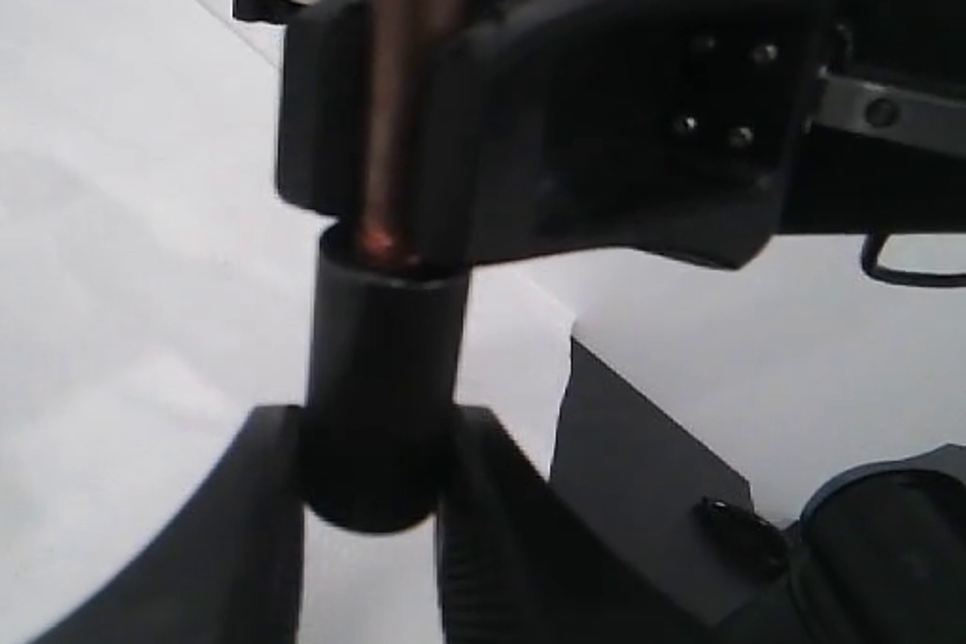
Prompt: For a 4 centimeters opening, is the short black cylindrical sleeve narrow enough?
(A) No
(B) Yes
Response: B

Prompt: Depth to the short black cylindrical sleeve, please.
(A) 7 centimeters
(B) 10 centimeters
Response: B

